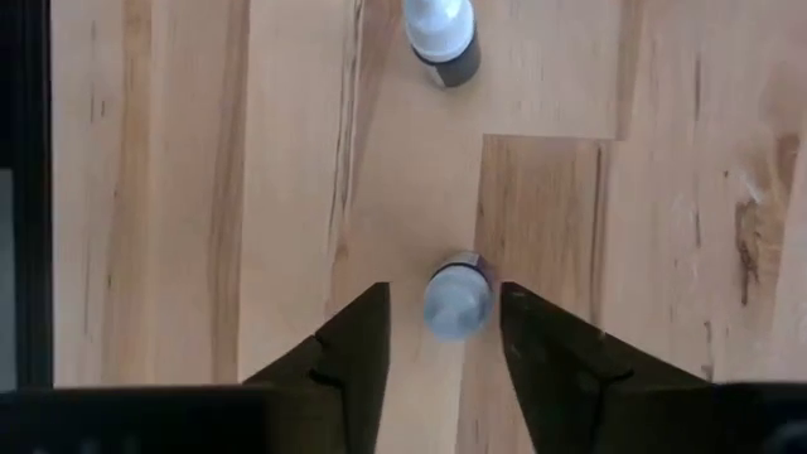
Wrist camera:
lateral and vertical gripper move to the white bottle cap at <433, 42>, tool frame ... Left: 0.4 cm and up: 6.3 cm
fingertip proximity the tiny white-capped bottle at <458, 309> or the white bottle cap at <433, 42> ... The tiny white-capped bottle
